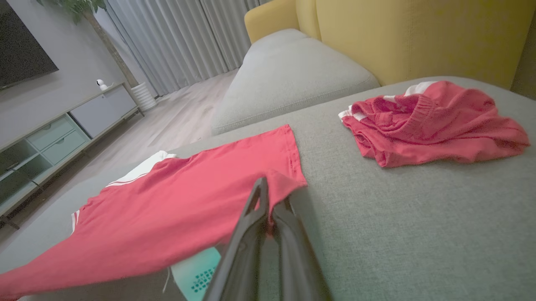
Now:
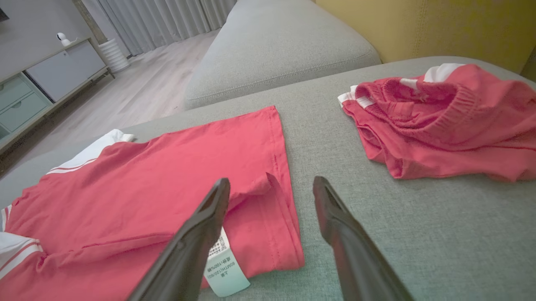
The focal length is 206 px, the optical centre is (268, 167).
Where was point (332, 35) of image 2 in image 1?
[335, 68]
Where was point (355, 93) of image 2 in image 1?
[351, 110]
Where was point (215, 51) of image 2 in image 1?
[236, 88]
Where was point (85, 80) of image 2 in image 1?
[119, 118]
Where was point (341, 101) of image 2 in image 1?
[340, 117]
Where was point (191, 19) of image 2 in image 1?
[211, 62]
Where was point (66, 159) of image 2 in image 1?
[120, 176]
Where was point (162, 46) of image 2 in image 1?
[186, 86]
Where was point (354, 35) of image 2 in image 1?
[354, 66]
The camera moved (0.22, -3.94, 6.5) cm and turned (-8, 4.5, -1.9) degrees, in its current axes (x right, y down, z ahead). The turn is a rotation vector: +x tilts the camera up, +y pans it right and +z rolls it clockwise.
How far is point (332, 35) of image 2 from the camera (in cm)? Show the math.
In image 1: (335, 68)
Lens distortion: small
Corrected for the turn = (335, 68) rotated by (8, -4.5, 1.9) degrees = (326, 35)
Disparity in x = 326 − 332 = -6 px, too small to triangulate
Estimated depth ≈ 56.8 cm
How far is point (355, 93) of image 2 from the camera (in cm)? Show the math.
In image 1: (351, 110)
Lens distortion: small
Corrected for the turn = (351, 110) rotated by (8, -4.5, 1.9) degrees = (339, 82)
Disparity in x = 339 − 355 = -16 px
Pixels from centre = 339 − 268 = 71 px
Depth = (focal length × move right − pixels from centre × move ahead) / disparity = (206 × 0.22 − 71 × 6.5) / (-16) = (45.32 − 461.5) / (-16) = -416.18 / (-16) = 26.0 cm
